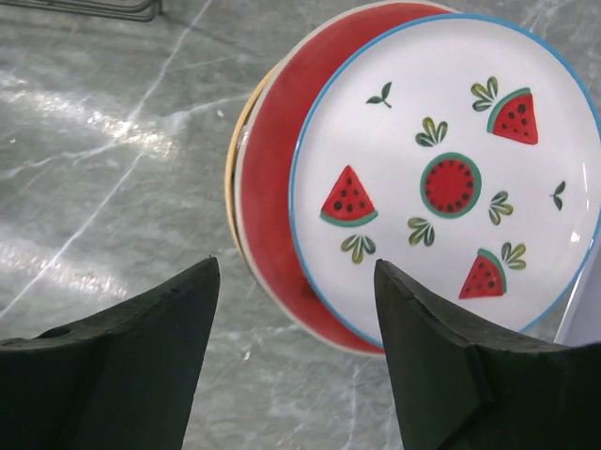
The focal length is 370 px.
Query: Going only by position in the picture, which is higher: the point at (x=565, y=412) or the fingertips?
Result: The fingertips
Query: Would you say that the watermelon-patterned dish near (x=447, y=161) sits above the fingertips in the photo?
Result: Yes
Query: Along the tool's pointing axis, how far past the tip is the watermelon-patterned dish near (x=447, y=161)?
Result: 95 millimetres
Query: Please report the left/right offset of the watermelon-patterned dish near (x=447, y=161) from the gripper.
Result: Right 91 millimetres
